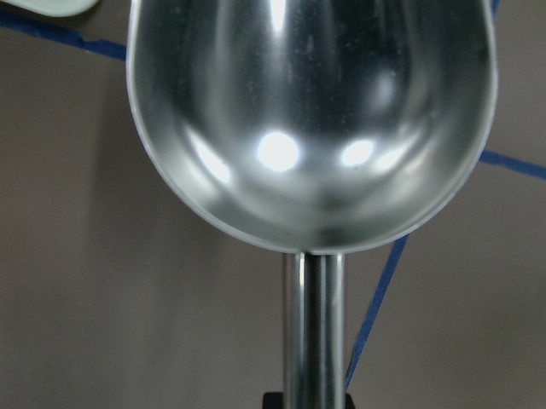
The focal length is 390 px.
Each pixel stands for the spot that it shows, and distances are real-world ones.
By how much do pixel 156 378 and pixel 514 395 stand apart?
13.82 inches

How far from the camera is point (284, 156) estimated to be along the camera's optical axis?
13.3cm

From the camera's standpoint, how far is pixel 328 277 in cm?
10.9

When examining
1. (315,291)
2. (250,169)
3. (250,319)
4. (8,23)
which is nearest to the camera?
(315,291)

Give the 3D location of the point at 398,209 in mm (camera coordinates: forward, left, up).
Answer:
(126, -40, -2)

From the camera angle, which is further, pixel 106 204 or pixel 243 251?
pixel 243 251

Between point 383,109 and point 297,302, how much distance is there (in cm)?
7.1

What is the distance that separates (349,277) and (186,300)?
0.447ft

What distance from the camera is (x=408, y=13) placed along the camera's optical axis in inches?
5.12

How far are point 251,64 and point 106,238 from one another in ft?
0.712

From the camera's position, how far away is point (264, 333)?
340 millimetres

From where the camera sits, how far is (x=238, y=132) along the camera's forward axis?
132 mm

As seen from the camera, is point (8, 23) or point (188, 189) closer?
point (188, 189)

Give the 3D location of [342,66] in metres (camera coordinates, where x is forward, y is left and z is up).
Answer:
(0.133, -0.023, 0.046)

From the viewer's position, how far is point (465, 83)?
0.129 metres

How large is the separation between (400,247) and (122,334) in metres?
0.241

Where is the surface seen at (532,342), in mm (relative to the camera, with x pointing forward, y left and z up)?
(377, -248, -134)

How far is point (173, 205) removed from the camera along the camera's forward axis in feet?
0.973

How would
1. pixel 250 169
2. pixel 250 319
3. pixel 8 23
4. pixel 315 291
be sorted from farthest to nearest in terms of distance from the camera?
pixel 250 319 > pixel 8 23 > pixel 250 169 > pixel 315 291

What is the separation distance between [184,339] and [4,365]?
0.146 m

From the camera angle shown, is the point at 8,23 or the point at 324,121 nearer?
the point at 324,121

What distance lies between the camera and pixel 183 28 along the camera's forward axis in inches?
4.83

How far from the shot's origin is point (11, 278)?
299 millimetres
